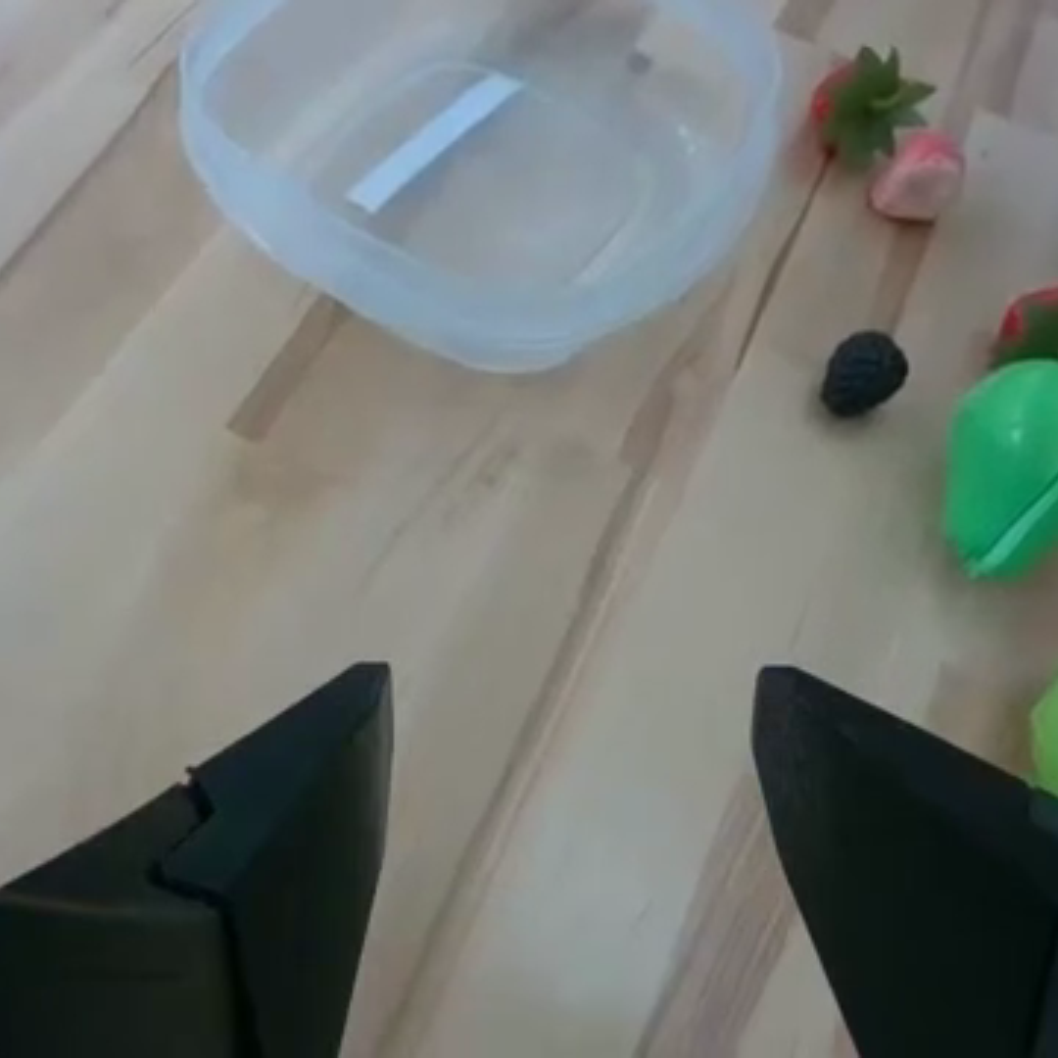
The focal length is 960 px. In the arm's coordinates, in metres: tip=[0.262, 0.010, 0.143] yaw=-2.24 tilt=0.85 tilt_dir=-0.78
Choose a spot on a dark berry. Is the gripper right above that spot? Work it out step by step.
Dark berry: at (865, 380)
Spot straight below the gripper: (461, 887)
Error right in the image ≈ 0.119 m
Error up in the image ≈ 0.144 m
Image right, in the arm's axes = (cos(yaw), sin(yaw)) = (cos(-2.24), sin(-2.24)) = (-0.620, -0.784)
Image up, in the arm's axes = (-sin(yaw), cos(yaw)) = (0.784, -0.620)
Move = error right × image right + error up × image up = 0.119 × (-0.620, -0.784) + 0.144 × (0.784, -0.620) = (0.039, -0.183) m
Goal = tip + move = (0.262, 0.010) + (0.039, -0.183) = (0.301, -0.173) m
Distance to move = √(0.039² + (-0.183)²) = 0.187 m
Lined up (within 0.02 m)? 0.187 ≥ 0.02, so no
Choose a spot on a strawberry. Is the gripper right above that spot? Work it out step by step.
Strawberry: at (865, 104)
Spot straight below the gripper: (461, 887)
Error right in the image ≈ 0.137 m
Error up in the image ≈ 0.260 m
Image right, in the arm's axes = (cos(yaw), sin(yaw)) = (cos(-2.24), sin(-2.24)) = (-0.620, -0.784)
Image up, in the arm's axes = (-sin(yaw), cos(yaw)) = (0.784, -0.620)
Move = error right × image right + error up × image up = 0.137 × (-0.620, -0.784) + 0.260 × (0.784, -0.620) = (0.119, -0.269) m
Goal = tip + move = (0.262, 0.010) + (0.119, -0.269) = (0.381, -0.259) m
Distance to move = √(0.119² + (-0.269)²) = 0.294 m
Lined up (within 0.02 m)? 0.294 ≥ 0.02, so no
